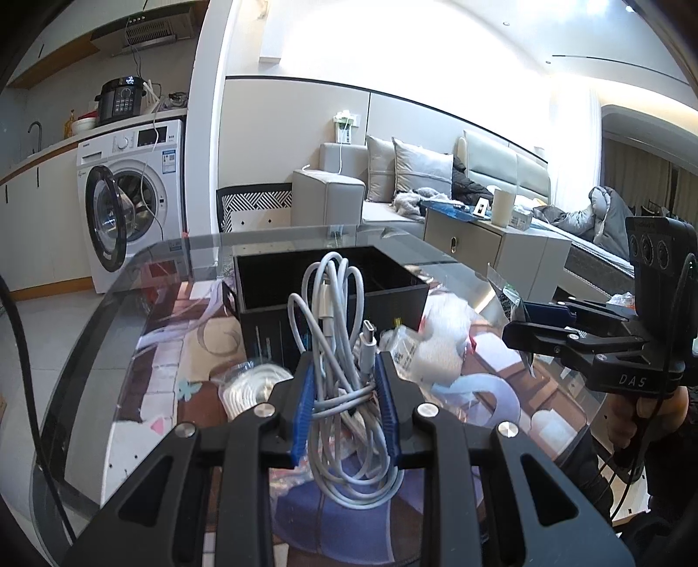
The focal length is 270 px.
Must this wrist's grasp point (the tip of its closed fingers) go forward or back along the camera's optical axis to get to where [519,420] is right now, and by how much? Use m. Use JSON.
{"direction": "forward", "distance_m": 0.059}

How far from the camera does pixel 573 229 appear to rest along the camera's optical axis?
1480 mm

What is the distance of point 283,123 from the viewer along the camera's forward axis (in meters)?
1.50

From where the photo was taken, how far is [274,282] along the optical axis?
30.7 centimetres

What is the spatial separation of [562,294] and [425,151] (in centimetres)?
134.1

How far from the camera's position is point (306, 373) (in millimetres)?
101

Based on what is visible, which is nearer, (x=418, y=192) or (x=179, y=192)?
(x=179, y=192)

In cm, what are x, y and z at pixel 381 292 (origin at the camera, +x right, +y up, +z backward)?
(3.0, -0.2, -23.3)

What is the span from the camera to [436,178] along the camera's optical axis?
5.113ft

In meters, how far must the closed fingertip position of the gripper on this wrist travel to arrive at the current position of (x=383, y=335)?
0.12

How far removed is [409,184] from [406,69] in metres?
1.14

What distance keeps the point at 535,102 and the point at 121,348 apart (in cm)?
414.5

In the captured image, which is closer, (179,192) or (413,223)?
(179,192)

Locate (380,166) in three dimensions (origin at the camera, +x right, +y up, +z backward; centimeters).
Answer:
(21.5, 79.8, -160.1)

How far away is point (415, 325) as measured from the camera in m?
0.27

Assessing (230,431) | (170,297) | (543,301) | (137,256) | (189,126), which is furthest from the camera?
(543,301)

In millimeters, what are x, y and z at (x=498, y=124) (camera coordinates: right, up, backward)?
(1592, 1742, -2099)

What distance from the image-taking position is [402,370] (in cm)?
21.5

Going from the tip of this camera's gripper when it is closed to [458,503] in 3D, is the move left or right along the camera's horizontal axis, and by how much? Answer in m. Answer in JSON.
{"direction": "right", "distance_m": 0.025}

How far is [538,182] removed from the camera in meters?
2.47

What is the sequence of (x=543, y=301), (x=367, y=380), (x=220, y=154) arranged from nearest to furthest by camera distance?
(x=367, y=380) → (x=543, y=301) → (x=220, y=154)

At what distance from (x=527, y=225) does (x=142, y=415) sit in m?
1.20

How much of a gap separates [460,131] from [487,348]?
2387 mm

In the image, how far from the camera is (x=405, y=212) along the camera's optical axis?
4.405 ft

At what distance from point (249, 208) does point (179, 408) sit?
5.664ft

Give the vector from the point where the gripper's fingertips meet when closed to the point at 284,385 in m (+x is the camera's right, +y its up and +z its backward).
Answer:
(-0.024, -0.001, 0.036)

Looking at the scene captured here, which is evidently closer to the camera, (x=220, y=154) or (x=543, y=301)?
(x=543, y=301)
